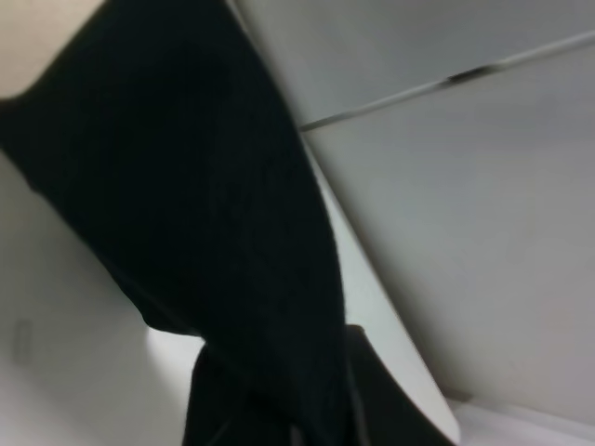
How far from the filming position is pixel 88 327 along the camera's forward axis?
454mm

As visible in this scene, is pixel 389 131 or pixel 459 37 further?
pixel 389 131

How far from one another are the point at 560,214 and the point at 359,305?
0.761 ft

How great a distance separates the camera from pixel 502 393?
682 millimetres

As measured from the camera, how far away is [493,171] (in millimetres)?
489

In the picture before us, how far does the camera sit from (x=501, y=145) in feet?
1.53

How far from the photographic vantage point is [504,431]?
696 mm

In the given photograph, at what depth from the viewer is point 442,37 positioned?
1.466ft

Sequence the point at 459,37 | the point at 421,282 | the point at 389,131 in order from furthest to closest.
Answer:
the point at 421,282, the point at 389,131, the point at 459,37

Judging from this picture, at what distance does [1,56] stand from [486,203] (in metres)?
0.41

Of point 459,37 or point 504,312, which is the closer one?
point 459,37

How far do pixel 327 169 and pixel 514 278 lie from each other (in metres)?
0.22

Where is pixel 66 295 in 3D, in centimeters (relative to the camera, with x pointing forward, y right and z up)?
(44.4, -18.1, -5.6)

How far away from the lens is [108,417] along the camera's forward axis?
461mm

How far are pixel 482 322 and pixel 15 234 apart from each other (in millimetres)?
471

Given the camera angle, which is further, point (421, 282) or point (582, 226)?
point (421, 282)

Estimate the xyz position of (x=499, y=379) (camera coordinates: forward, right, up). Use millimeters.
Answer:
(669, 234, -183)

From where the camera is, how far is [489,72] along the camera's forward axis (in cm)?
43.5

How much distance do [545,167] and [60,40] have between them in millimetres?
386

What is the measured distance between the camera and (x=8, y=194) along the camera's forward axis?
1.385 feet

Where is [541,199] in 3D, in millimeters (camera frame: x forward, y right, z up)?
(471, 200, 20)

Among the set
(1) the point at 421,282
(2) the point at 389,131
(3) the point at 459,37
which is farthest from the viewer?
(1) the point at 421,282

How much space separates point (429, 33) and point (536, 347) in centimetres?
34.2
